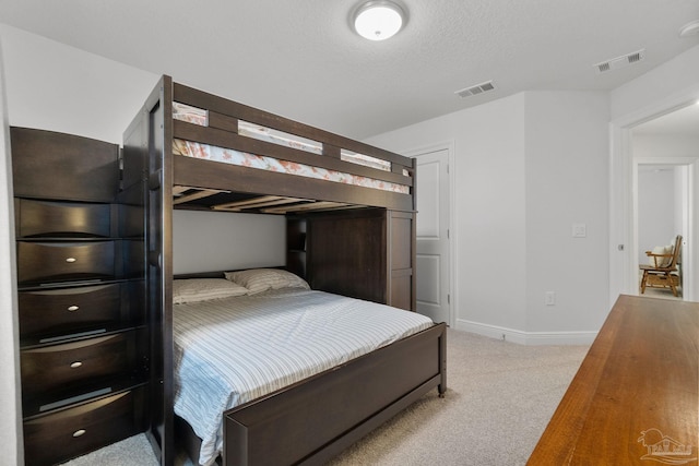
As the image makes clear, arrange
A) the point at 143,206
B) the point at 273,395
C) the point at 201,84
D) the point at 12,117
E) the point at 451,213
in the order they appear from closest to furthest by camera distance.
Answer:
the point at 273,395 < the point at 143,206 < the point at 12,117 < the point at 201,84 < the point at 451,213

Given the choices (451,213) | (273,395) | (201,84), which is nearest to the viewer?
(273,395)

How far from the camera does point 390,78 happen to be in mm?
2787

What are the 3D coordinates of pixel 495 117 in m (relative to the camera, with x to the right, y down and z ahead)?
(1.52, -1.21, 3.25)

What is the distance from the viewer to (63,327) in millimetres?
1703

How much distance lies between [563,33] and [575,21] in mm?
121

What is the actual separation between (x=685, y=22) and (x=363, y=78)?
220 cm

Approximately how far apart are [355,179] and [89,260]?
1.74 metres

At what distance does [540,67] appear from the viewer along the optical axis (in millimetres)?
2609

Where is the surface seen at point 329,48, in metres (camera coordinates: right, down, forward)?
(-0.15, -1.38, 2.33)

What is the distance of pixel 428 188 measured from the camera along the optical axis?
150 inches

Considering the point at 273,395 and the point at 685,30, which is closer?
the point at 273,395

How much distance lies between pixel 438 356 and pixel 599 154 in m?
2.61

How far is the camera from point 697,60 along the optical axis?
2.29m

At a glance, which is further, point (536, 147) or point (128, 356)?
point (536, 147)

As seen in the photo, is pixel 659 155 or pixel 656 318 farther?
pixel 659 155

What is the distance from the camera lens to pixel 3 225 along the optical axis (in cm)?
119

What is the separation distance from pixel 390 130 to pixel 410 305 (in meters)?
2.39

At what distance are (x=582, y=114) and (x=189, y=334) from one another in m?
3.83

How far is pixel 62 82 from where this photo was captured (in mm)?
2252

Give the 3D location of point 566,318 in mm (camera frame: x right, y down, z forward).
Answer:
(2129, 836, 3059)

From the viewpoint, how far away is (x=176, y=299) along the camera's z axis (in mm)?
2430

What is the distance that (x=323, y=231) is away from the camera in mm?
3316
